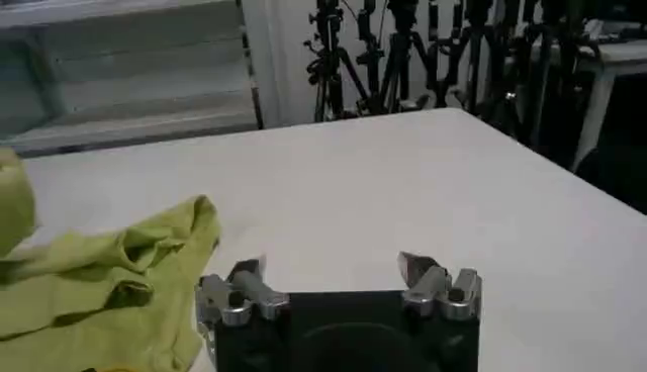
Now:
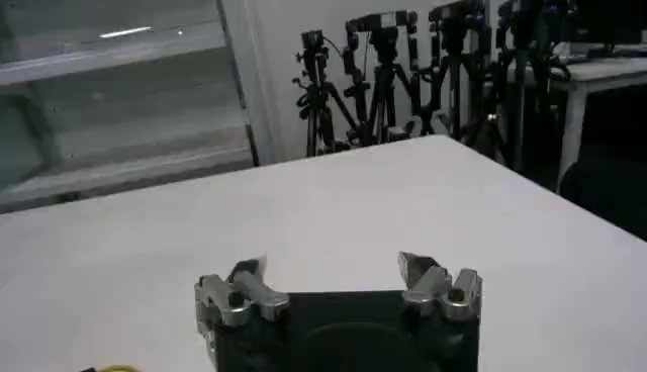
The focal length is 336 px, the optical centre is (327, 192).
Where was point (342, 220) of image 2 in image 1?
[344, 191]
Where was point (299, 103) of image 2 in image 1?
[309, 68]
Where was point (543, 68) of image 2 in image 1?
[571, 46]
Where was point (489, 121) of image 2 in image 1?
[507, 100]
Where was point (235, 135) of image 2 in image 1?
[240, 97]
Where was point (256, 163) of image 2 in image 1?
[260, 126]
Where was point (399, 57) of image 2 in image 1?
[418, 24]
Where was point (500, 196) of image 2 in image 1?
[515, 177]
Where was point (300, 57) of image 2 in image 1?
[313, 18]
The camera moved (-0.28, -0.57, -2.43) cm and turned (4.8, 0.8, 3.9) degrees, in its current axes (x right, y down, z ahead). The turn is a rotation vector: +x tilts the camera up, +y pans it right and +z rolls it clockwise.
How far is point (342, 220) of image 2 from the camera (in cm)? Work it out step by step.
In image 1: (344, 191)
Lens distortion: small
Corrected for the turn = (344, 191) rotated by (-4.8, -0.8, -3.9) degrees = (340, 218)
Parallax in x = 340 - 342 = -2 px, too small to triangulate
Depth ≈ 46.0 cm
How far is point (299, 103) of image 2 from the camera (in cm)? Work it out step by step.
In image 1: (309, 68)
Lens distortion: small
Corrected for the turn = (309, 68) rotated by (-4.8, -0.8, -3.9) degrees = (298, 101)
Parallax in y = 101 - 103 = -2 px, too small to triangulate
Depth ≈ 139.4 cm
